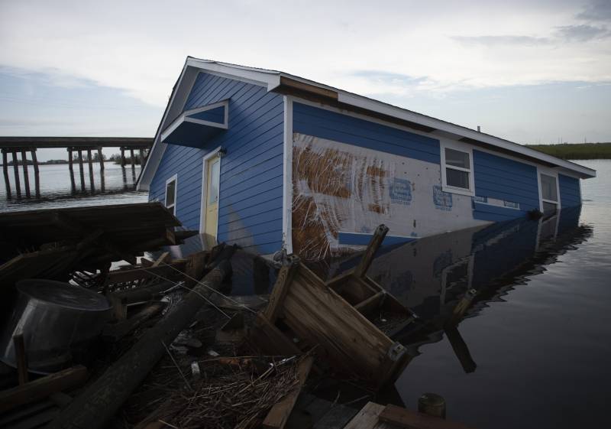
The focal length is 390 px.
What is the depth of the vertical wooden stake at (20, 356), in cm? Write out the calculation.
Opposite edges: (18, 334), (24, 384)
Physical span ~ 37.8 cm
Apparent span = sqrt((24 - 18)**2 + (384 - 334)**2) = 50 px
Distance from the camera = focal length * physical span / apparent span = 390 * 37.8 / 50 = 294.8 cm
